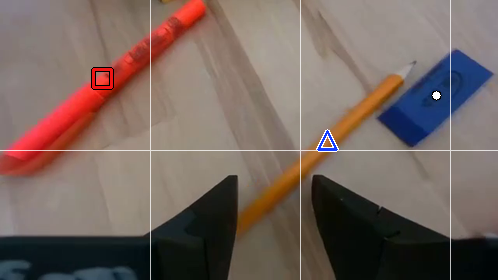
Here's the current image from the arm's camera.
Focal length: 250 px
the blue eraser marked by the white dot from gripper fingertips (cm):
8.3
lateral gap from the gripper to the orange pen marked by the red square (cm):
left by 8.7
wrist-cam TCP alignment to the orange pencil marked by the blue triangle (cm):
right by 2.5 / up by 1.5
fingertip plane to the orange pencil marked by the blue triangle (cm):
1.2
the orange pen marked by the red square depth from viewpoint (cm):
13.0
